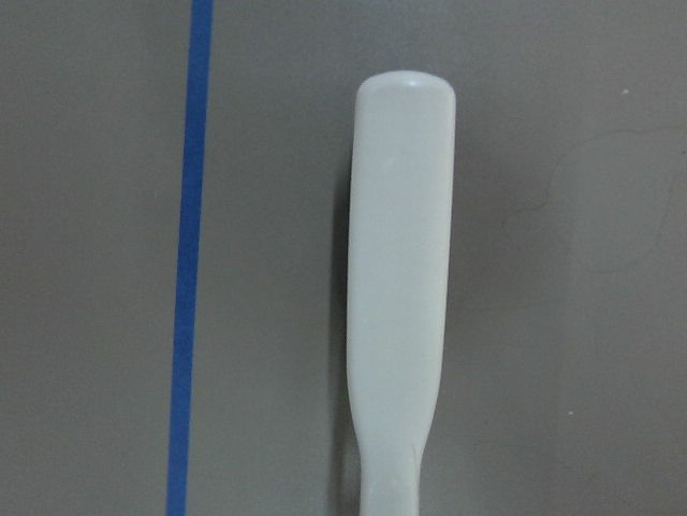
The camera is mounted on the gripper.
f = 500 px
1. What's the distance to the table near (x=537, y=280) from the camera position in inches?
9.7in.
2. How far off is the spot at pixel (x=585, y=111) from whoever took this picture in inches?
9.4in.
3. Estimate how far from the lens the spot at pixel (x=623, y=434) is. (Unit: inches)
10.0in.
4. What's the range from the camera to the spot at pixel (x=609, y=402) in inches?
10.0in.
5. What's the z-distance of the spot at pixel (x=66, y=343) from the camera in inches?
9.7in.
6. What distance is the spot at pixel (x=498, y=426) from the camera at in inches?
10.0in.
